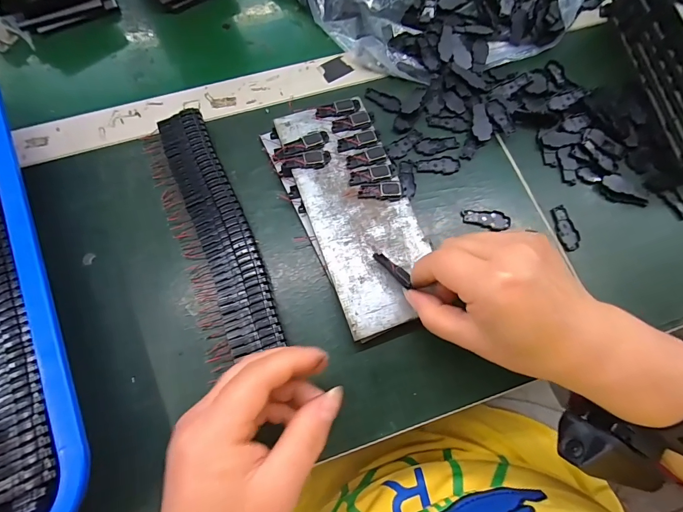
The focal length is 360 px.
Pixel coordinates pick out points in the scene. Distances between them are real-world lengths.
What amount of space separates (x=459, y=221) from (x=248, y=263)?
0.17 metres

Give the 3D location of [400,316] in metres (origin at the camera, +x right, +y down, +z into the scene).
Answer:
(0.042, 0.044, 0.256)

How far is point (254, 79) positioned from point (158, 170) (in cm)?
12.6

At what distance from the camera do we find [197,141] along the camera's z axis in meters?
0.30

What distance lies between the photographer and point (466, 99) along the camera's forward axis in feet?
1.10

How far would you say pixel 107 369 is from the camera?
0.813 feet

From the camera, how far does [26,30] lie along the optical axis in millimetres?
352

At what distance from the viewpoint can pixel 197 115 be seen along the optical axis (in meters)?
0.31

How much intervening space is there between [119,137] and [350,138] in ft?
0.68

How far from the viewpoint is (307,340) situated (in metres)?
0.27

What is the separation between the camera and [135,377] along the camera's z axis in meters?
0.25

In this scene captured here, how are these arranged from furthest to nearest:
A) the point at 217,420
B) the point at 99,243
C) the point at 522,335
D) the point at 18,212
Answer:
the point at 99,243 → the point at 18,212 → the point at 522,335 → the point at 217,420

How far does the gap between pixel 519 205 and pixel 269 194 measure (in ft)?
0.70

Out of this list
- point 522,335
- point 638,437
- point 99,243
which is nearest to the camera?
point 522,335

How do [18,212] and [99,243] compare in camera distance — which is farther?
[99,243]

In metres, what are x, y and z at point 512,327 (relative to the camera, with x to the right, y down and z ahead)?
(0.091, 0.038, 0.188)

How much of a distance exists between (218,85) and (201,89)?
0.051 feet

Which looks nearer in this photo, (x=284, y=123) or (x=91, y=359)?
(x=91, y=359)

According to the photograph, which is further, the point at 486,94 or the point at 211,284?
the point at 486,94

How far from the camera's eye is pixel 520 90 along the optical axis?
13.19 inches

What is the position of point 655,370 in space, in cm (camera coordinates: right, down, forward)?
(17.0, 6.2, 19.2)

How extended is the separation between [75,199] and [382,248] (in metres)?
0.26

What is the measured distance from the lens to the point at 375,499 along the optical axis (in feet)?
0.88
